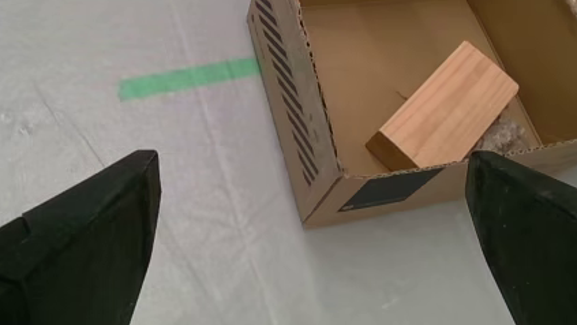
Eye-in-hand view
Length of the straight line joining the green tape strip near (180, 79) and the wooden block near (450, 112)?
That's roughly 21.8 centimetres.
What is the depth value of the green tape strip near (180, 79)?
I'd say 44.5 centimetres.
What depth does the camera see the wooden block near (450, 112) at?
The depth is 42.0 centimetres.
